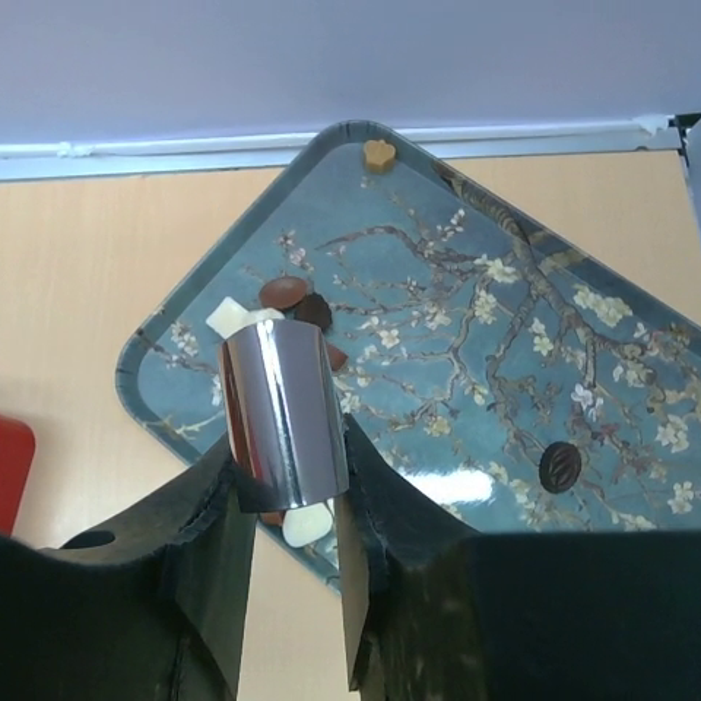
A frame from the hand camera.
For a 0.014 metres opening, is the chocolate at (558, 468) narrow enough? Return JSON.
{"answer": false}
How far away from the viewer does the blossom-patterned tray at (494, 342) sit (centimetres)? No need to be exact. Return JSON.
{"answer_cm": 43}
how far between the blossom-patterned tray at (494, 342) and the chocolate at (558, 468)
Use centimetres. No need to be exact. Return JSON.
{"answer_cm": 10}
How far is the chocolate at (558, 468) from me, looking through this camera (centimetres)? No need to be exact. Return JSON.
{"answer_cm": 39}
